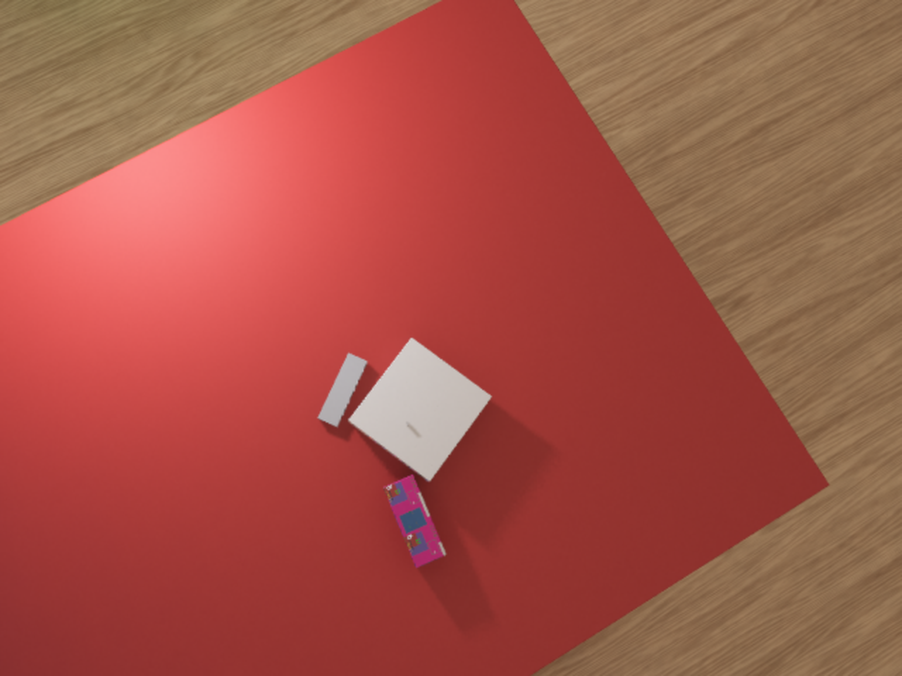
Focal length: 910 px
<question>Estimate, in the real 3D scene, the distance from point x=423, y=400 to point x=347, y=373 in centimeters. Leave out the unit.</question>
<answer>11.0</answer>
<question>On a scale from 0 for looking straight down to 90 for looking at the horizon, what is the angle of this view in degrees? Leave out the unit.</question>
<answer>11</answer>
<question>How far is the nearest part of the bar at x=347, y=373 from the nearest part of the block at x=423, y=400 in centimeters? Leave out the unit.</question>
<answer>1.3</answer>
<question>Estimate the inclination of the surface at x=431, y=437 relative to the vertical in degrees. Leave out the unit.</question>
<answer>90</answer>
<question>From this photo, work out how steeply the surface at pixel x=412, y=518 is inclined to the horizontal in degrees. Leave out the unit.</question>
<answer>0</answer>
